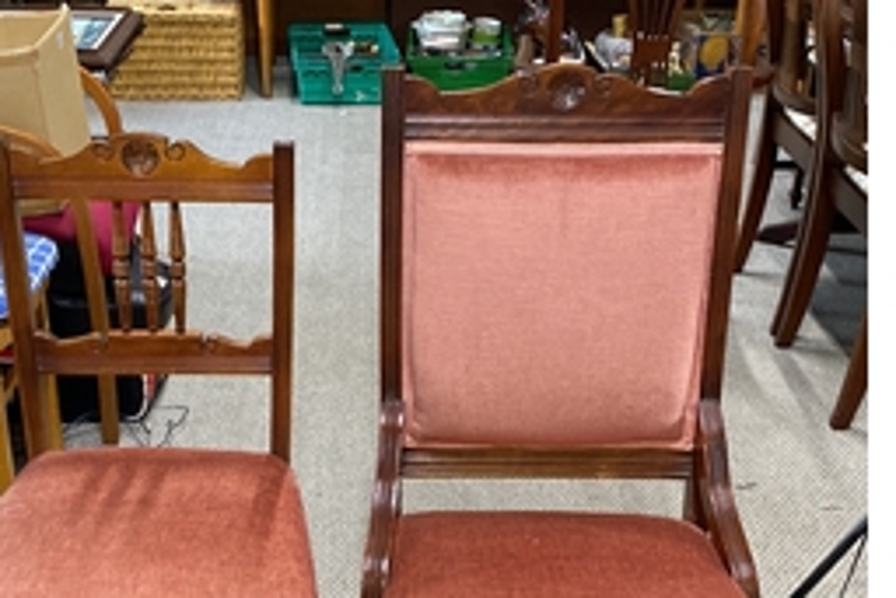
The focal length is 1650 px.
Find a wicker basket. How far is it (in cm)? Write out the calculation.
Position in the image: (183, 54)
Opposite edges: (113, 75), (243, 36)
Apparent span = √((243 - 113)² + (75 - 36)²) = 136 px
Physical span ≈ 33.7 cm
Distance = focal length · physical span / apparent span = 1650 · 33.7 / 136 = 408.9 cm
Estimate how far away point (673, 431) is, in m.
2.05
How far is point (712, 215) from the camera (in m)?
1.99
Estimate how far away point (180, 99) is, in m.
4.16
